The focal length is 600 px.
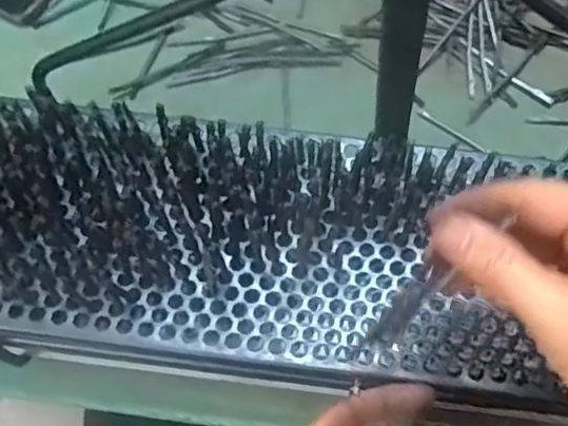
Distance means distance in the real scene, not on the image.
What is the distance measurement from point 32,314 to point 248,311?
0.376ft

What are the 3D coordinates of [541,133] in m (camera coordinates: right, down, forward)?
(0.196, -0.060, 0.444)

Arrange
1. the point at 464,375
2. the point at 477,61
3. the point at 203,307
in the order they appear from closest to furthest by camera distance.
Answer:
1. the point at 464,375
2. the point at 203,307
3. the point at 477,61

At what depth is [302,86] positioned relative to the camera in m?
0.49

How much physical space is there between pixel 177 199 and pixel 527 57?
1.011 feet

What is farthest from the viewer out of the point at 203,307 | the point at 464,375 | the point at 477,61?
the point at 477,61

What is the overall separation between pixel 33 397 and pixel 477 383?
286 millimetres

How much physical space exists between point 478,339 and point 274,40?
312mm

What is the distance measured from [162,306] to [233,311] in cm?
3.8

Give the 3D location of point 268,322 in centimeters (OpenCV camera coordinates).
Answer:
(-0.7, 6.0, 32.2)

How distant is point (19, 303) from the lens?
33.8 centimetres

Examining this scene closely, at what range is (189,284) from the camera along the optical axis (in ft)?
1.10

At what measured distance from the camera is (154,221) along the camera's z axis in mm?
348

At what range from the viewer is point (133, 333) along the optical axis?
327 millimetres

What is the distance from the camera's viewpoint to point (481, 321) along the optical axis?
1.006 ft

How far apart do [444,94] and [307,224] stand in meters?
0.20

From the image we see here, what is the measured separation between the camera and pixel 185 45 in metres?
0.52

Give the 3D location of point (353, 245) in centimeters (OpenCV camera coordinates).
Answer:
(4.0, 1.9, 33.7)

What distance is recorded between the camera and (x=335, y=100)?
1.552 feet

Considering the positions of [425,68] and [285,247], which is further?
[425,68]

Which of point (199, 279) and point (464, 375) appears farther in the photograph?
point (199, 279)

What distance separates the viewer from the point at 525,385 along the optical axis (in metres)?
0.29
